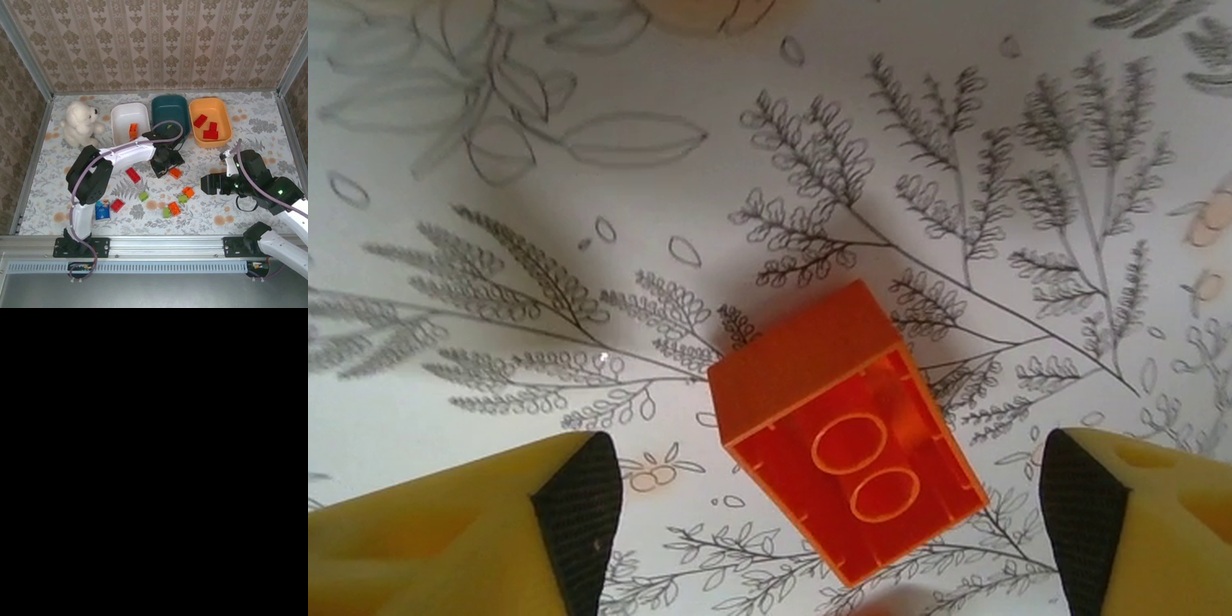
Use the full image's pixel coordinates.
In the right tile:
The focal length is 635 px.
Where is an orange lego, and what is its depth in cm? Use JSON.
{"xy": [844, 429], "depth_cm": 10.5}
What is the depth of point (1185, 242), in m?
0.138
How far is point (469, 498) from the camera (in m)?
0.070
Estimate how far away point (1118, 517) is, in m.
0.070
